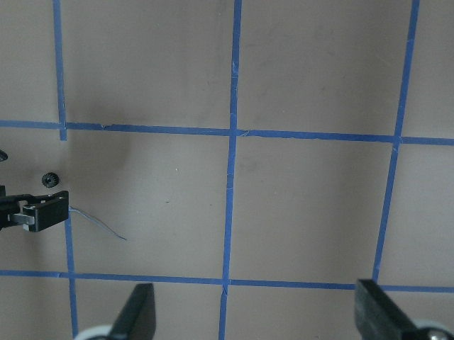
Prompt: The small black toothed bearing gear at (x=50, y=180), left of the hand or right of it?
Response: left

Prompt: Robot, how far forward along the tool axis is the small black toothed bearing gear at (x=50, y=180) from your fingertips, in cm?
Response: 33.0 centimeters

